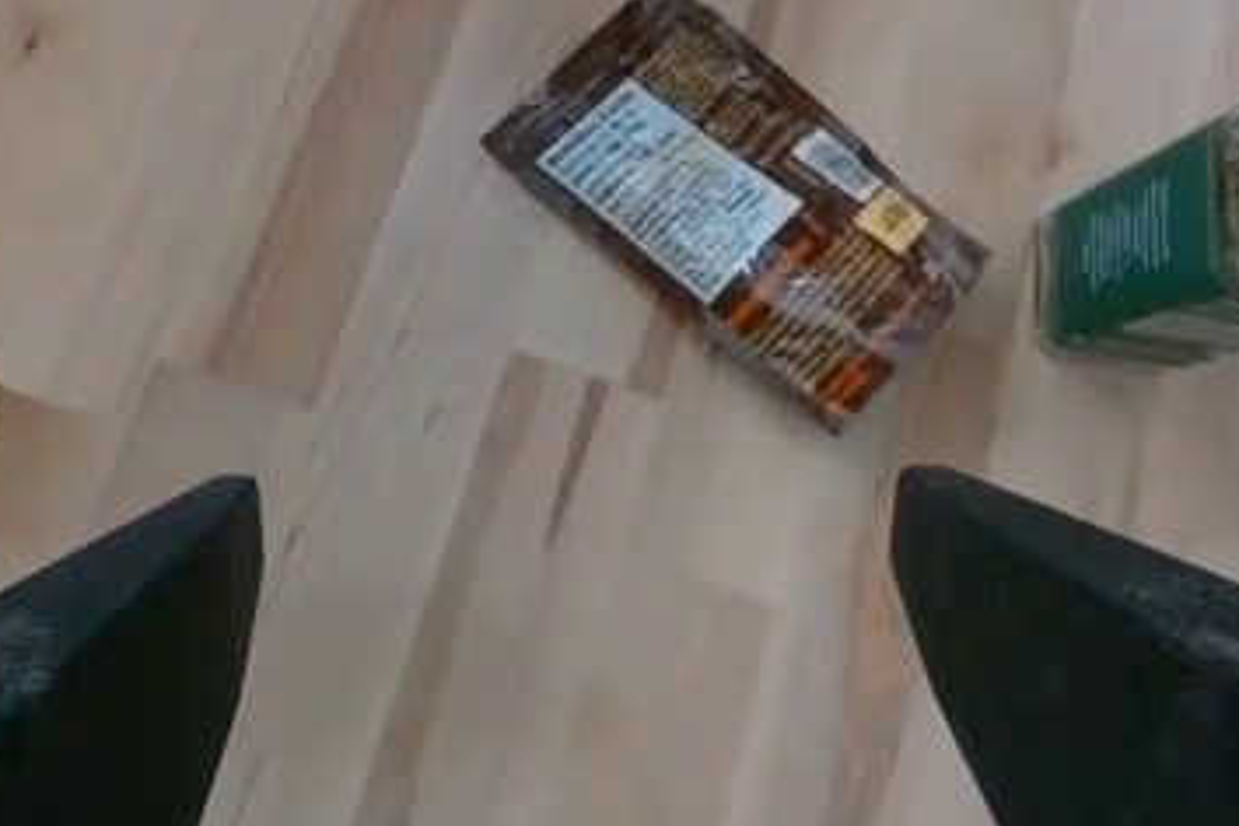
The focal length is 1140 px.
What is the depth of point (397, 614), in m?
0.287
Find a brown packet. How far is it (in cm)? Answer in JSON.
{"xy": [736, 201], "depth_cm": 31.0}
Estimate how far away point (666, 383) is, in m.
0.308
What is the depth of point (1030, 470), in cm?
31.0
